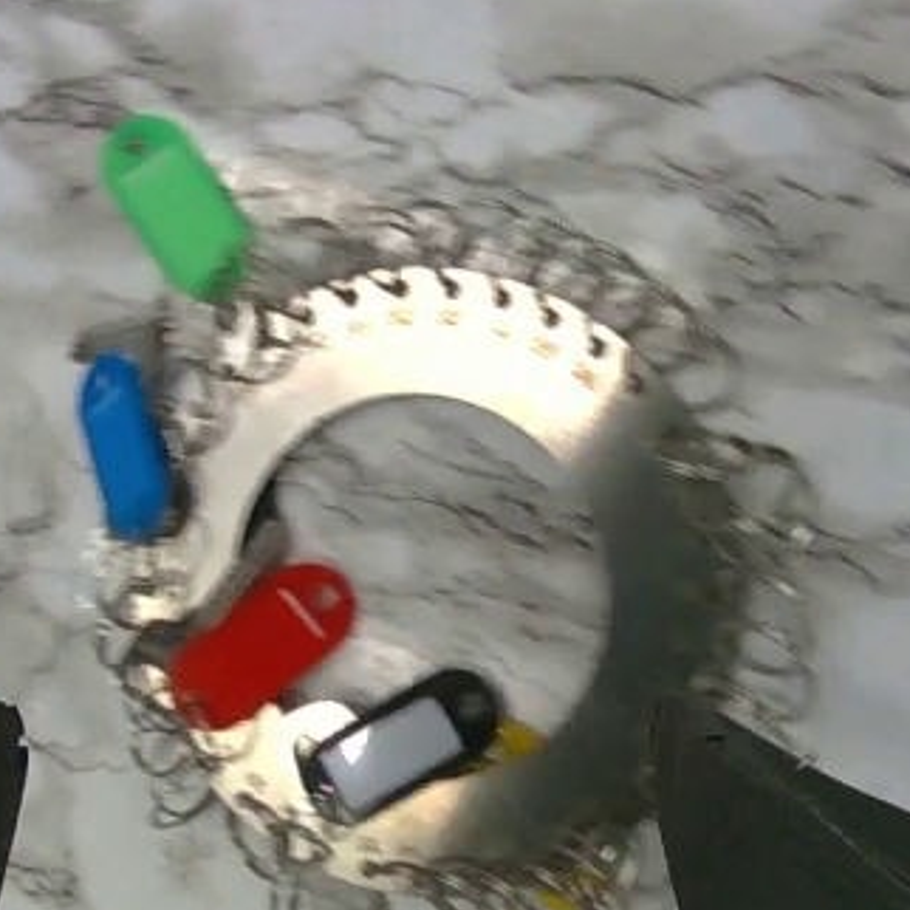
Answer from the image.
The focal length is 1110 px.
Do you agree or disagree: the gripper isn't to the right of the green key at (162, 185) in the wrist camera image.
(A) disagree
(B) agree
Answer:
A
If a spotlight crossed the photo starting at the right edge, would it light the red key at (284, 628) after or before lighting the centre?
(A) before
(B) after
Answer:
B
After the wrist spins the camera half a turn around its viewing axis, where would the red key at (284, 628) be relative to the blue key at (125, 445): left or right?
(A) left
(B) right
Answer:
A
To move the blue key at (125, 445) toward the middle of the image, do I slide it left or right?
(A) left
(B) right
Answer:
B
